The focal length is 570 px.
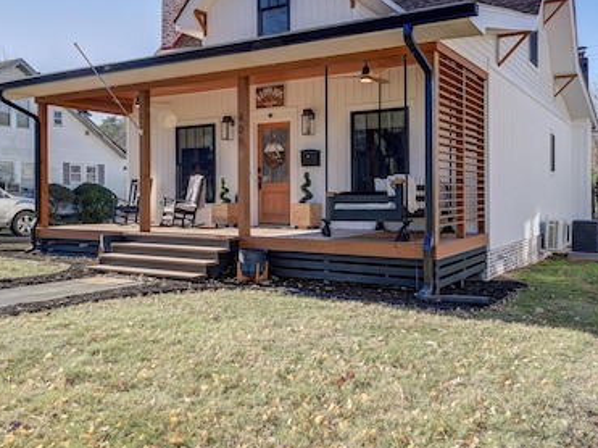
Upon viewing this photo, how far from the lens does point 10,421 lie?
10.6 ft

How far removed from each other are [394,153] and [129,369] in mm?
6315

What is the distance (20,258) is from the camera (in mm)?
9996

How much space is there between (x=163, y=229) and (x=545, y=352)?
22.5ft

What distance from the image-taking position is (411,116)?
9076 mm

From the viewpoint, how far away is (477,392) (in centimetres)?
377

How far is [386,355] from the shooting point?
14.7 feet

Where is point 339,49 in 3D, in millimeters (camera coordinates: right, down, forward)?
(509, -2181, 7014)

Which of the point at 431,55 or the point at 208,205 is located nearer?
the point at 431,55

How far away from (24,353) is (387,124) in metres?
6.70

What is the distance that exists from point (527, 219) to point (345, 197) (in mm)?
5250

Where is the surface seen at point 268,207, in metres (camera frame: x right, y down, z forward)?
(-0.56, -0.33, 10.79)

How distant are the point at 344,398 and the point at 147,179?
6466 millimetres

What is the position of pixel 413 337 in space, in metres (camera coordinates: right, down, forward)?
(1.01, 1.00, 5.00)

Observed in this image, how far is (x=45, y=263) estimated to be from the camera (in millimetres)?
9458

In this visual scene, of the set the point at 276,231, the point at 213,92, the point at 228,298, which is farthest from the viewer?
the point at 213,92

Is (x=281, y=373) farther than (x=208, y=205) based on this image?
No

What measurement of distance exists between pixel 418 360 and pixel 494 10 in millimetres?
4233

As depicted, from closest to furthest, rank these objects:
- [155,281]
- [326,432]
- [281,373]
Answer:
1. [326,432]
2. [281,373]
3. [155,281]

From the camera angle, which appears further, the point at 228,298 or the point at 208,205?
the point at 208,205

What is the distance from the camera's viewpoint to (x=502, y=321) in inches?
228

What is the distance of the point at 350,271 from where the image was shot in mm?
7552

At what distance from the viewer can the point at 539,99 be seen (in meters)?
11.9
